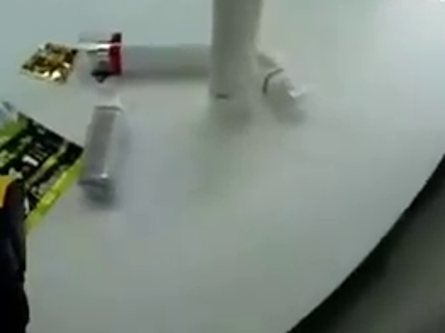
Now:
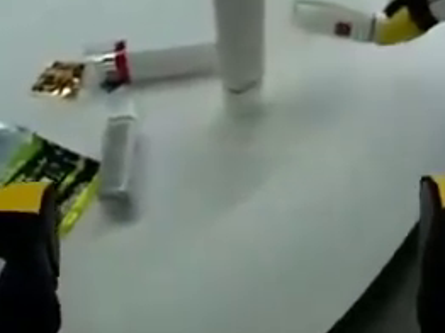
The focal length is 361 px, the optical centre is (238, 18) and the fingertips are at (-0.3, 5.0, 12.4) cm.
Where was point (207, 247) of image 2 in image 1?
[181, 240]
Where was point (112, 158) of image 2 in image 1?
[96, 145]
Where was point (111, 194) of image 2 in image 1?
[92, 180]
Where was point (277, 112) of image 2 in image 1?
[261, 121]
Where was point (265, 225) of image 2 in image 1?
[239, 225]
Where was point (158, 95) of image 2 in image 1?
[147, 90]
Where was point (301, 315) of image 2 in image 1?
[264, 313]
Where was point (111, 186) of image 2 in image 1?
[93, 172]
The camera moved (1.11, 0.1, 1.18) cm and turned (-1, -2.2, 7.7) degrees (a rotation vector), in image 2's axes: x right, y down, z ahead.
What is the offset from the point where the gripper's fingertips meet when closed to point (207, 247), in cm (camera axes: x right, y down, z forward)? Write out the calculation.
In image 1: (181, 240)
Lens distortion: noticeable, but triangulation still works here
Without the rotation = (181, 240) rotated by (1, 2.2, -7.7) degrees = (225, 235)
Parallax in x = 225 - 207 = 18 px
Pixels from centre = 225 - 238 = -13 px
Depth = (focal length * move right - pixels from centre * move ahead) / parallax = (361 * 1.11 - (-13) * 1.18) / 18 = (400.71 - (-15.34)) / 18 = 416.05 / 18 = 23.1 cm
Right of the camera: about -2.4 cm
Down from the camera: about 17.2 cm
From the fingertips = (right, down, depth) - fingertips = (-2.4, 17.2, 23.1) - (-0.3, 5.0, 12.4) = (-2.1, 12.2, 10.7) cm
Between the fingers? no
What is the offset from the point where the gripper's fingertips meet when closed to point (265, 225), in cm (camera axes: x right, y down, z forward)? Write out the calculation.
In image 1: (239, 225)
Lens distortion: noticeable, but triangulation still works here
Without the rotation = (239, 225) rotated by (1, 2.2, -7.7) degrees = (280, 214)
Parallax in x = 280 - 265 = 15 px
Pixels from centre = 280 - 238 = 42 px
Depth = (focal length * move right - pixels from centre * move ahead) / parallax = (361 * 1.11 - 42 * 1.18) / 15 = (400.71 - 49.56) / 15 = 351.15 / 15 = 23.4 cm
Right of the camera: about 2.0 cm
Down from the camera: about 15.2 cm
From the fingertips = (right, down, depth) - fingertips = (2.0, 15.2, 23.4) - (-0.3, 5.0, 12.4) = (2.3, 10.2, 11.0) cm
Between the fingers? no
